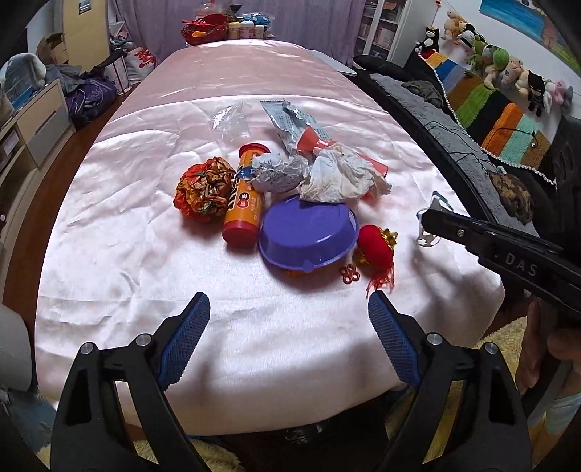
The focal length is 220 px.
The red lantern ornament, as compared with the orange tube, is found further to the right in the image.
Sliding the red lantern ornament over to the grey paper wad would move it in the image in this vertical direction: up.
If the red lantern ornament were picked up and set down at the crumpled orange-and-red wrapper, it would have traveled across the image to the left.
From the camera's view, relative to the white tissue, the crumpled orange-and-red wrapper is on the left.
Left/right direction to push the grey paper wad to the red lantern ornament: right.
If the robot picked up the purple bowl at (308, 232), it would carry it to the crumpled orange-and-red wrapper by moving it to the left in the frame.
